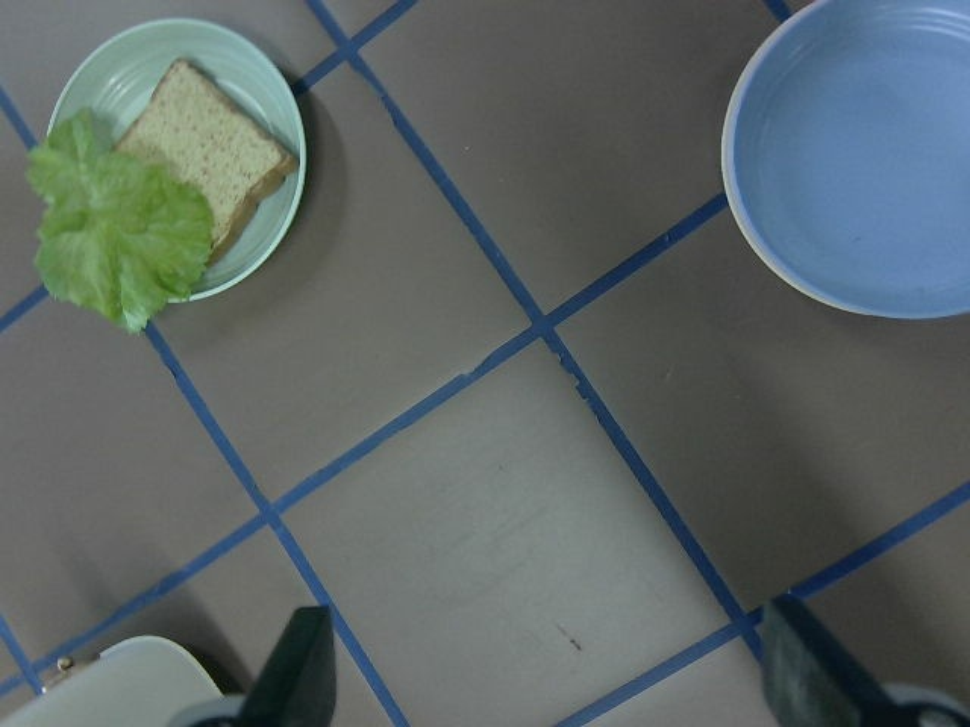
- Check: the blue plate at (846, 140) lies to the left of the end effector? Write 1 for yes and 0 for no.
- 0
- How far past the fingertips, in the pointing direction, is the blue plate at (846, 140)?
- Still 0.302 m.
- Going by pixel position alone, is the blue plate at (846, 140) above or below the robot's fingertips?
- In the picture, the blue plate at (846, 140) is above the robot's fingertips.
